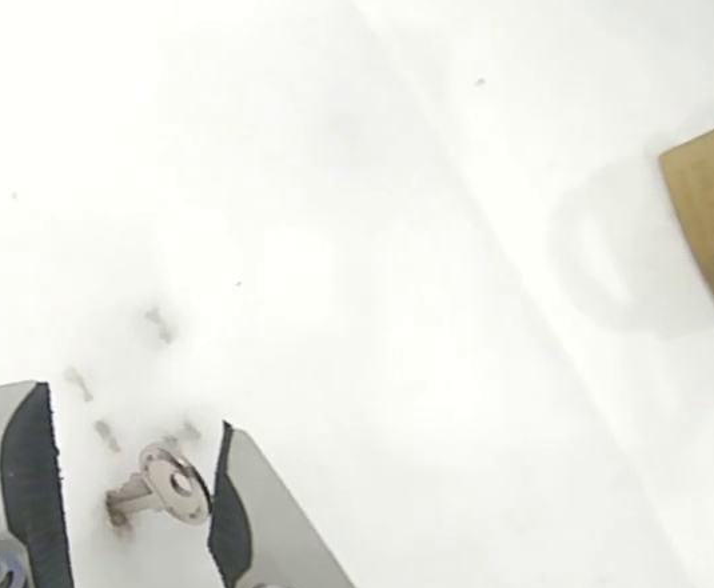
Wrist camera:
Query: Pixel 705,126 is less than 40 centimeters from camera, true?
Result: Yes
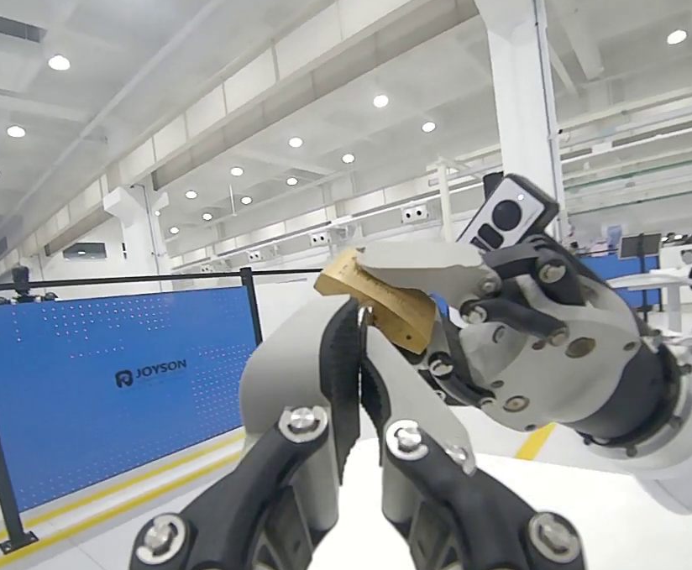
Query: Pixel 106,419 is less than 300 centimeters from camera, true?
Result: Yes
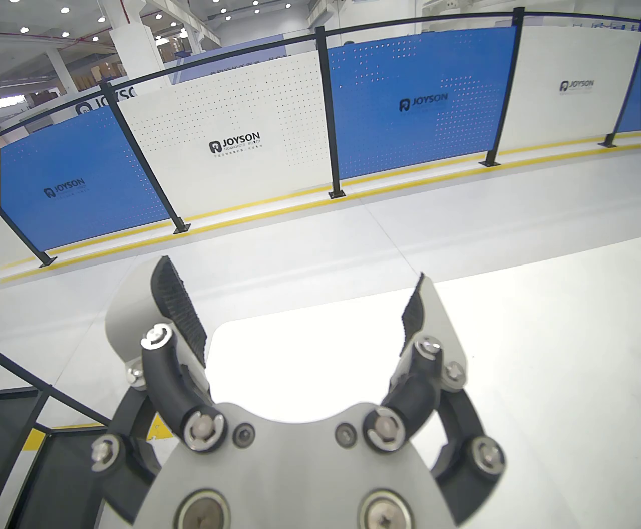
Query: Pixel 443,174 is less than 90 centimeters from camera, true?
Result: No
